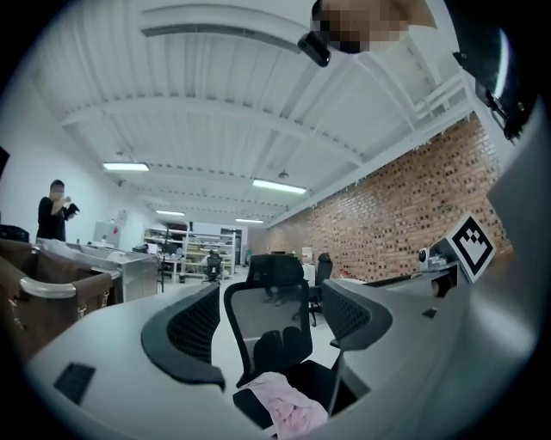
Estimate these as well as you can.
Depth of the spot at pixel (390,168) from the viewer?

164.7 cm

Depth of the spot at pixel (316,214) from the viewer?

339.8 cm

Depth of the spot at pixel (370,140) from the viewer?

178.0 cm

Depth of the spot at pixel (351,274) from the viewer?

216.1 cm

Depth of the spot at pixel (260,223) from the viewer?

593.0 cm

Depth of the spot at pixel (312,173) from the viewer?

289.4 cm

